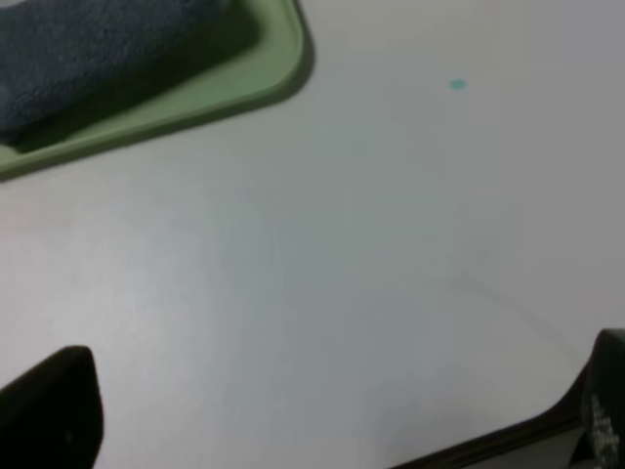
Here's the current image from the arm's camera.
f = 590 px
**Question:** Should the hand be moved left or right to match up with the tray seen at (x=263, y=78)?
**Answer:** Left.

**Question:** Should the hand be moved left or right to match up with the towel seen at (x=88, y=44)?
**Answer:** Left.

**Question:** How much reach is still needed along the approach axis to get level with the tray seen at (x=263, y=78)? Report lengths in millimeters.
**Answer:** About 264 mm.

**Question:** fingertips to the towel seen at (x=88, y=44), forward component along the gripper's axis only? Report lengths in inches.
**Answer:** About 9.2 in.

